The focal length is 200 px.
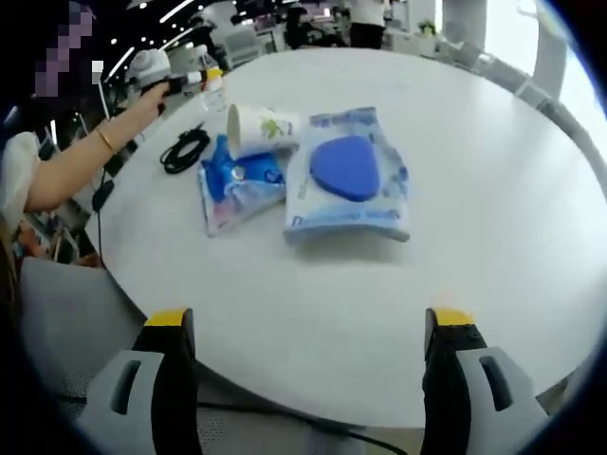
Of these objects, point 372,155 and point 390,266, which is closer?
point 390,266

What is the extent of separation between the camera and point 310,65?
0.52 meters

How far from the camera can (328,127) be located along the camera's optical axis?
263 mm

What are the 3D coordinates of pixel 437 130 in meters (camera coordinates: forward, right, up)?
(0.254, 0.215, 0.155)

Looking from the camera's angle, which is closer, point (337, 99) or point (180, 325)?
point (180, 325)

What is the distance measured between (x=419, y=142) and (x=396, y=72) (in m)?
0.40

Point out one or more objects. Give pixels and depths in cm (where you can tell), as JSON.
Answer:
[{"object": "wipes pack", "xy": [349, 186], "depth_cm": 19.0}, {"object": "blue pouch", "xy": [237, 186], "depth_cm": 18.3}, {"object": "tipped paper cup", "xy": [262, 128], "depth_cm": 20.1}, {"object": "black cable", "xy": [185, 150]}]

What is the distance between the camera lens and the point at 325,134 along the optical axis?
257 mm

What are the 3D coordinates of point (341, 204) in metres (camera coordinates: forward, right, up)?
(0.183, 0.032, 0.018)

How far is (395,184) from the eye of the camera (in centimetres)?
18.9

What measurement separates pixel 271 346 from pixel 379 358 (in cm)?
8.7

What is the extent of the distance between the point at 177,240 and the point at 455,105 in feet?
1.91

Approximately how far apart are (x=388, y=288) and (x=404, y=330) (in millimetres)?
39

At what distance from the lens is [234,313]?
15.9cm

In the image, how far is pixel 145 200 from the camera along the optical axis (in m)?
0.27

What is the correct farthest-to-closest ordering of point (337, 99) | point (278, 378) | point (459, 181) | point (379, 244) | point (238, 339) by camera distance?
point (337, 99), point (459, 181), point (379, 244), point (238, 339), point (278, 378)

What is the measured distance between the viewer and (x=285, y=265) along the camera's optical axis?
17.7 cm

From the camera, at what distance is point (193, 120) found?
1.355ft
